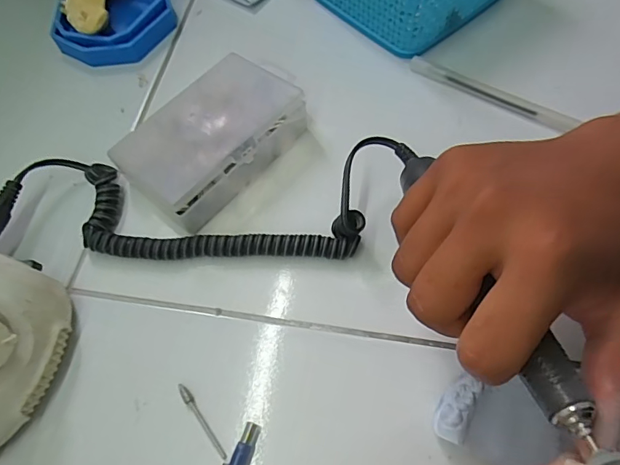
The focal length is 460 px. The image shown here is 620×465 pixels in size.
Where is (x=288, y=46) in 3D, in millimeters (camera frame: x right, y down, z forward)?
(-19, -158, 386)

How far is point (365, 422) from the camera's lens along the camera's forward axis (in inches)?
9.41

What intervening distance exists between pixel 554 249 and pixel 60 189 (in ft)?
0.999

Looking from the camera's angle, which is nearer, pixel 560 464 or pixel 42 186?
pixel 560 464

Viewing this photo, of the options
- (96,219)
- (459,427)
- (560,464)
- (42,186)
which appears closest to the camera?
(560,464)

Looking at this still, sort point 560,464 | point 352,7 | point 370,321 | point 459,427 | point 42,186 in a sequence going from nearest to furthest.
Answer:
1. point 560,464
2. point 459,427
3. point 370,321
4. point 42,186
5. point 352,7

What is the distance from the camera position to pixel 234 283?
27.7 cm

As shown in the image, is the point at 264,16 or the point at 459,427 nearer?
the point at 459,427

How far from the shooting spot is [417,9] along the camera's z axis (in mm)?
315

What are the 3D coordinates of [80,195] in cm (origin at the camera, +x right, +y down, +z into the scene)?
(-16.1, -2.6, 31.9)

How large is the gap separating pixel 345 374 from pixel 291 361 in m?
0.031

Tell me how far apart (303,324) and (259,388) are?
0.139 ft

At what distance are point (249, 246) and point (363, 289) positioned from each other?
0.241ft

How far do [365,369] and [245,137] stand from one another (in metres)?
0.155

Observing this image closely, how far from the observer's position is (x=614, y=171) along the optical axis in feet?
0.601

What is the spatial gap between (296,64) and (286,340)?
22.8cm

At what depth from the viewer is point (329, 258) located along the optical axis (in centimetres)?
27.7

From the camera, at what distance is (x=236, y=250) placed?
280mm

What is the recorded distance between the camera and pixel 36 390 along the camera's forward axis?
0.780 feet

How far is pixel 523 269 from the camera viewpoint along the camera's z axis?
155 mm

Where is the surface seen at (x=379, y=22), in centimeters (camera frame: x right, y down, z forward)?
(5.3, -15.9, 34.5)

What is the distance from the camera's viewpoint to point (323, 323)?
26.3cm

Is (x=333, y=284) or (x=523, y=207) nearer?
(x=523, y=207)
